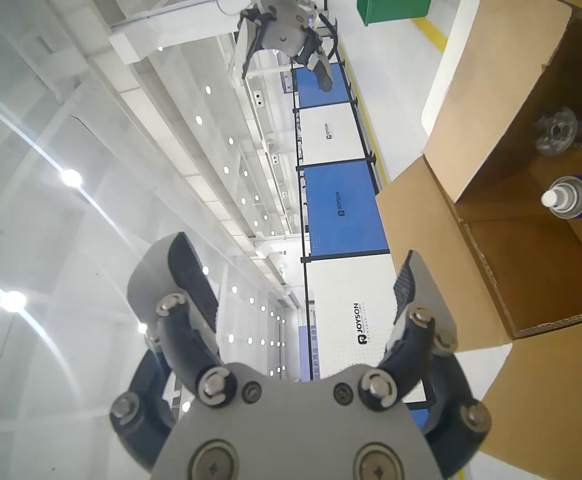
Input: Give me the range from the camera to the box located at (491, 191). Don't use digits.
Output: Thirty-two centimetres
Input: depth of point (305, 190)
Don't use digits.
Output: Two hundred ninety-eight centimetres
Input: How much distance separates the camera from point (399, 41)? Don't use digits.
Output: One hundred eighty-nine centimetres
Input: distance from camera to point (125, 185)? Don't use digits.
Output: Six hundred seventy-one centimetres
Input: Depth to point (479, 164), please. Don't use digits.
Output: Twenty-five centimetres
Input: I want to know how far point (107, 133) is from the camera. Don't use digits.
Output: Six hundred thirty-one centimetres
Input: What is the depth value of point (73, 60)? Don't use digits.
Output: Five hundred seventeen centimetres
